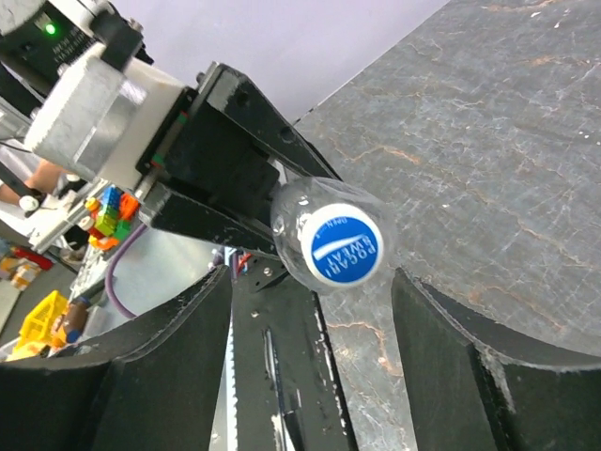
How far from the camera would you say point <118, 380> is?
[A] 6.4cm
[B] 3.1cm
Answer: [A] 6.4cm
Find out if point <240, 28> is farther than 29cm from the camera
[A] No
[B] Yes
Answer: [B] Yes
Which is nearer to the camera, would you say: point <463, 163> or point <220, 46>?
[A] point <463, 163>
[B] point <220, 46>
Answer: [A] point <463, 163>
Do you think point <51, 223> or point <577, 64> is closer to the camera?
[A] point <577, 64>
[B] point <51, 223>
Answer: [A] point <577, 64>
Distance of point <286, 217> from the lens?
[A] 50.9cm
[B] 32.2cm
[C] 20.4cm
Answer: [C] 20.4cm
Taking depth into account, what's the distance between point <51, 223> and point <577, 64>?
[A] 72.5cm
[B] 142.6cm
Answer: [B] 142.6cm
